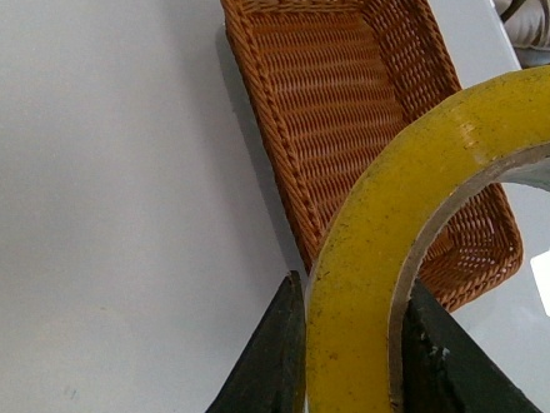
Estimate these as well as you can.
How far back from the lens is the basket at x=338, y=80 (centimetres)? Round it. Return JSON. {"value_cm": 48}
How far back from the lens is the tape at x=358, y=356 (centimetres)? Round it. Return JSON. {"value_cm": 9}
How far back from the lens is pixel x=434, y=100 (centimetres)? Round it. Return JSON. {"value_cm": 50}
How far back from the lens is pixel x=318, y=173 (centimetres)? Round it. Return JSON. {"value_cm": 44}
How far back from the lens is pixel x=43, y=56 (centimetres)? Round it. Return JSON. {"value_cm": 36}
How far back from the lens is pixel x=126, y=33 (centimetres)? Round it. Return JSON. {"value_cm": 40}
